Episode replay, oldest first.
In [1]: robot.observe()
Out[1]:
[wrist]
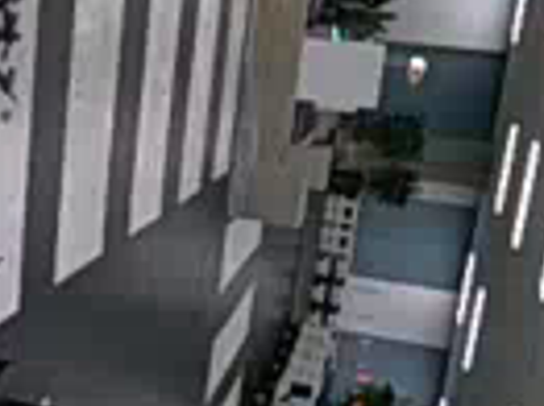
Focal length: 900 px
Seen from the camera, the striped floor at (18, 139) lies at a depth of 2.77 meters.
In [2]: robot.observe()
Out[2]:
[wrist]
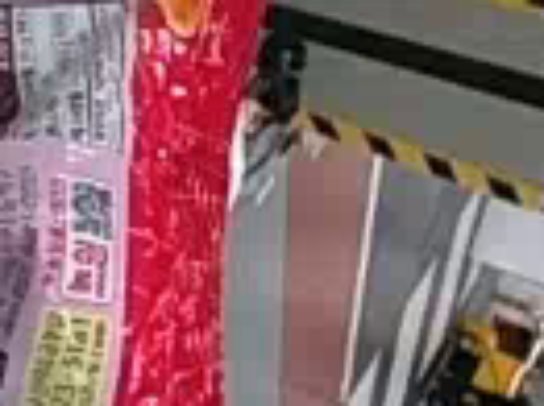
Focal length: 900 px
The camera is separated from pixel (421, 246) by 6.02 meters.
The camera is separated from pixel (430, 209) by 5.74 meters.
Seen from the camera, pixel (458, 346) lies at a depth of 9.97 meters.
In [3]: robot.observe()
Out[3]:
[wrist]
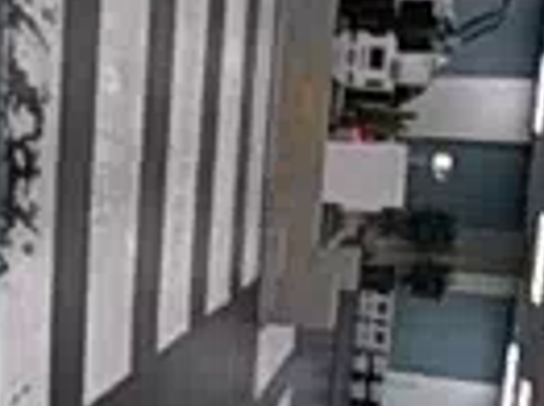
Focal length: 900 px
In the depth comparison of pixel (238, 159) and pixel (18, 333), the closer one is pixel (18, 333).
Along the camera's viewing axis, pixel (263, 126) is 6.43 meters out.
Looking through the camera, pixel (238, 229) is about 5.88 meters away.
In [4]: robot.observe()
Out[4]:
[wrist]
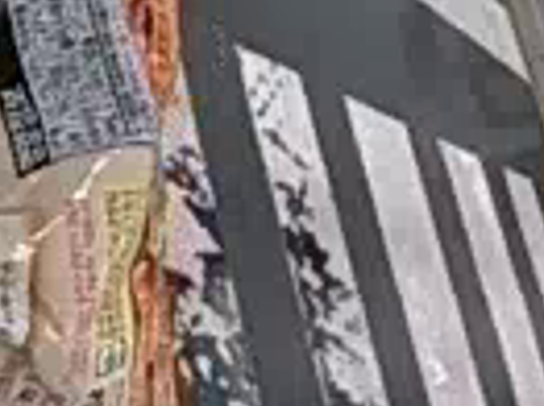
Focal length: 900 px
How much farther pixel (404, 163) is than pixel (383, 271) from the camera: 0.54 meters.
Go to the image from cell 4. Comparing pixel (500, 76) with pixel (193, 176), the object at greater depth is pixel (500, 76).
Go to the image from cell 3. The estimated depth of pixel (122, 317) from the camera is 3.67 meters.
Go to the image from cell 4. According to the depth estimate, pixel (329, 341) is 2.61 meters from the camera.
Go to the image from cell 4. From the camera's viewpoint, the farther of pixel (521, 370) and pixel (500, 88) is pixel (500, 88).
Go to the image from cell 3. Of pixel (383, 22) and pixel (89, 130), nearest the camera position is pixel (89, 130).
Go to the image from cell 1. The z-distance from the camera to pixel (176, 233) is 5.23 meters.
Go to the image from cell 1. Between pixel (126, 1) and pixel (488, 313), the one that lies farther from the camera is pixel (488, 313).
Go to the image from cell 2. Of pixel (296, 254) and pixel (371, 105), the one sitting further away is pixel (296, 254).
